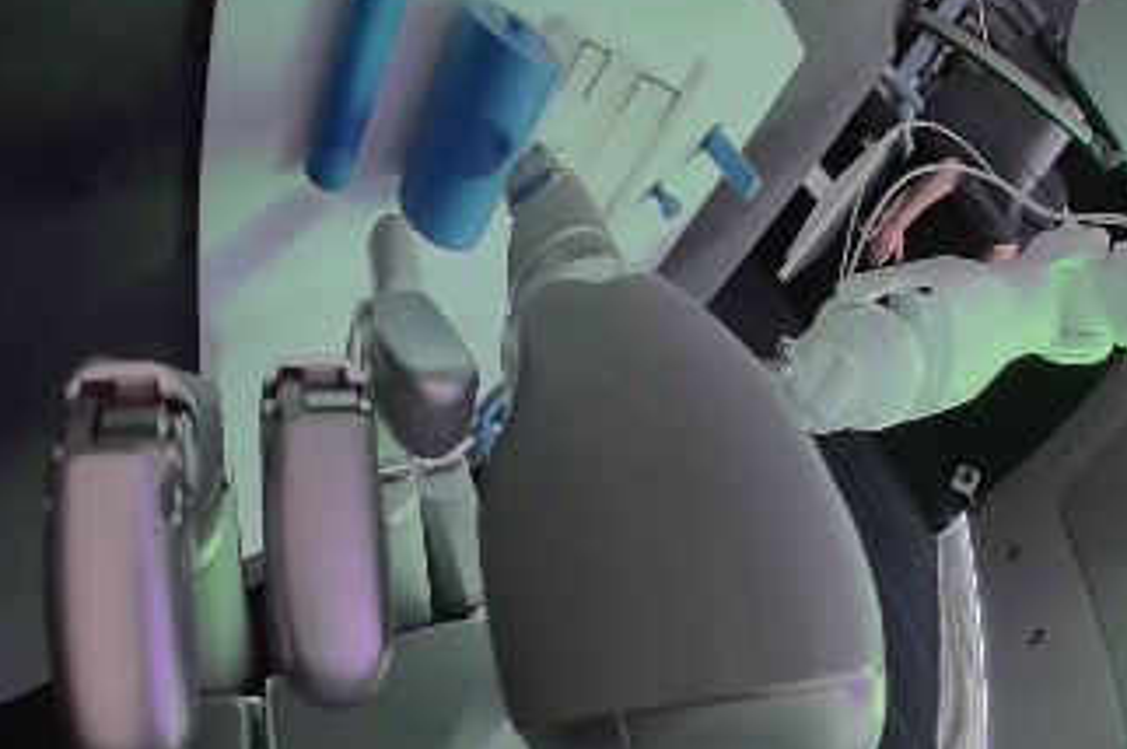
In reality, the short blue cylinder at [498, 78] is 2.7 cm wide.
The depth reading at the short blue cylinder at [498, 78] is 11.4 cm.
